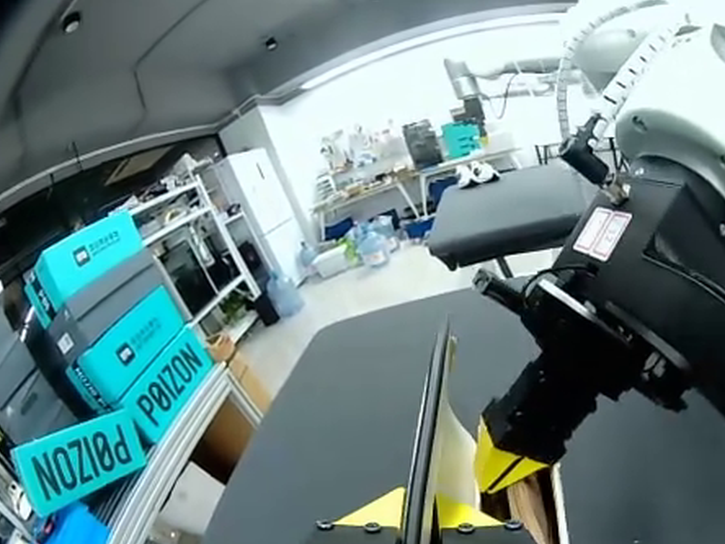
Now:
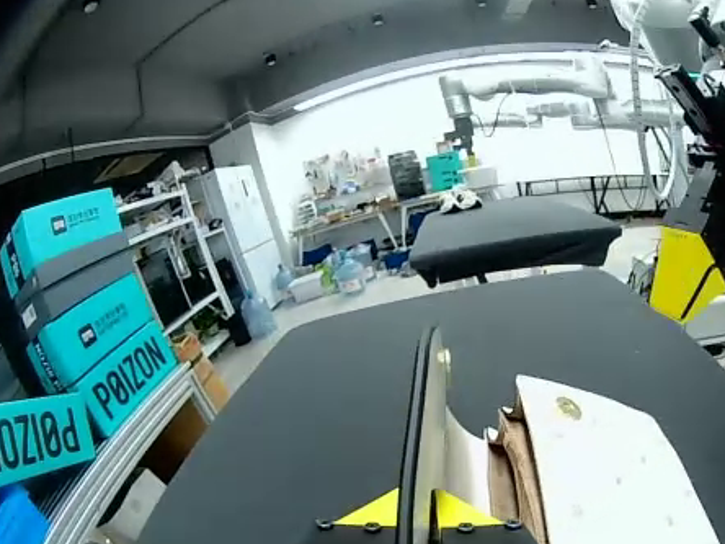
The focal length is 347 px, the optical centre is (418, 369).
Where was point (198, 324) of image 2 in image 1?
[226, 308]
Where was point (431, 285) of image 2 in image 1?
[452, 268]
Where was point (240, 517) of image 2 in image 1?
[290, 518]
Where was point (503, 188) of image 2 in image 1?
[521, 153]
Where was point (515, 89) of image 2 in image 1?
[521, 69]
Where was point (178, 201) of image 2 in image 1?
[194, 192]
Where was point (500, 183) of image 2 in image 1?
[517, 147]
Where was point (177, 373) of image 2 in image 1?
[214, 373]
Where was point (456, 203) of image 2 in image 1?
[473, 177]
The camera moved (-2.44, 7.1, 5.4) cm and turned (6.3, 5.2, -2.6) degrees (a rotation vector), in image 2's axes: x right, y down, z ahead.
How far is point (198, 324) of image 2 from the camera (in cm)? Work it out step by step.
In image 1: (226, 308)
Lens distortion: too large to triangulate
Estimated depth: about 328.9 cm
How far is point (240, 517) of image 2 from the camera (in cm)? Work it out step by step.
In image 1: (290, 518)
Lens distortion: too large to triangulate
Estimated depth: about 29.5 cm
